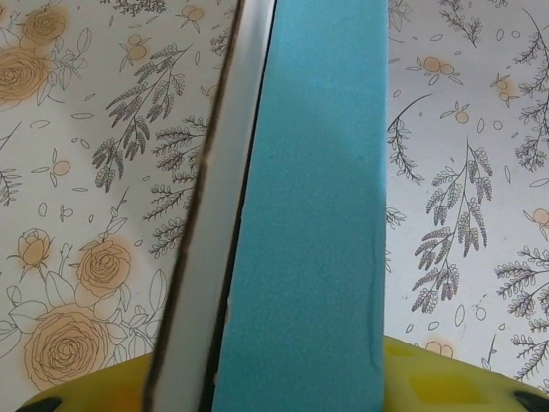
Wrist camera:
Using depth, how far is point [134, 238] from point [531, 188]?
Approximately 22.5 centimeters.

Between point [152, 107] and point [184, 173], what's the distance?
Approximately 5.0 centimeters.

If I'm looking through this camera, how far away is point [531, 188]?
Approximately 22.0 centimeters.

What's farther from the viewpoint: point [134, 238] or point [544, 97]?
Point [544, 97].

